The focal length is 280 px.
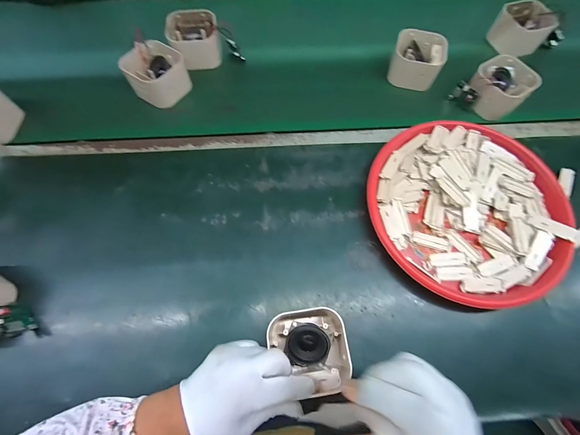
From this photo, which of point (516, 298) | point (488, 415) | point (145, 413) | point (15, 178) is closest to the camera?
point (145, 413)

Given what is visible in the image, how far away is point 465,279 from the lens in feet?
1.262

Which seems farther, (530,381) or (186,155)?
(186,155)

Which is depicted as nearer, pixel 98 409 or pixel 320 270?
pixel 98 409

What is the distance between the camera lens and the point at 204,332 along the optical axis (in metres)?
0.367

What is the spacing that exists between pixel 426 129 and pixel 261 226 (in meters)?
0.313

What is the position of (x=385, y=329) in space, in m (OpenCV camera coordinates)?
(0.129, 0.151, 0.371)

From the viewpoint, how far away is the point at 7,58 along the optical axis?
0.629m

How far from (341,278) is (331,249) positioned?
0.045 m

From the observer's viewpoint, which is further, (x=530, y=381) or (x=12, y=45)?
(x=12, y=45)

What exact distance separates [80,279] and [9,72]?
0.581 m

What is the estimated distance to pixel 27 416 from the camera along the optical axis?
1.087ft

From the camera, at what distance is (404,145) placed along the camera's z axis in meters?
0.452

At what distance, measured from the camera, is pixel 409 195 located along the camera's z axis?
0.433m

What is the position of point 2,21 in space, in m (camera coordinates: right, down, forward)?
(-0.615, -0.421, 0.618)

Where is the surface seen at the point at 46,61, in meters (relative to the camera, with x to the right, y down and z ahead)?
(-0.570, -0.364, 0.669)

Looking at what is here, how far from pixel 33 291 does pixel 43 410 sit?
0.493ft

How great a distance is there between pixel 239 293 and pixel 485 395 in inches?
13.30

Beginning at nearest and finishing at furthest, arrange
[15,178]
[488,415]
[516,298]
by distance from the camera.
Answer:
1. [488,415]
2. [516,298]
3. [15,178]

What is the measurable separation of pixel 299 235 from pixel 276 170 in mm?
116

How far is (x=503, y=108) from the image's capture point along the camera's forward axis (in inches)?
19.42

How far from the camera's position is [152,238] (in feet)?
1.348

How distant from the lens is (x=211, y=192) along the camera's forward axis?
0.442 metres
